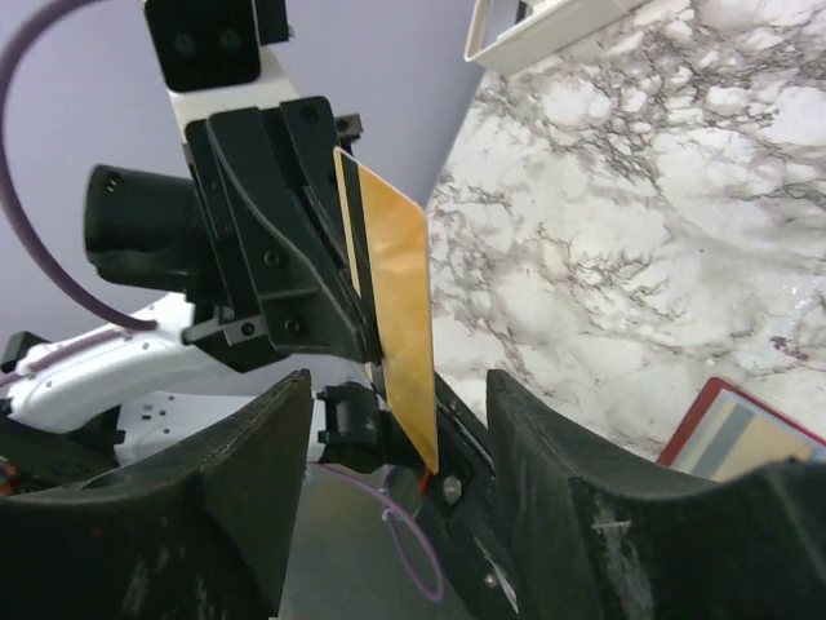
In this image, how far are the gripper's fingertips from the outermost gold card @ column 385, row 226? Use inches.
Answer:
1.9
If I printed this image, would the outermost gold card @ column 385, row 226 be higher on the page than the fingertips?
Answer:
yes
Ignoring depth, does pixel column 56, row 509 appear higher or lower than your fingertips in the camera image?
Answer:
lower
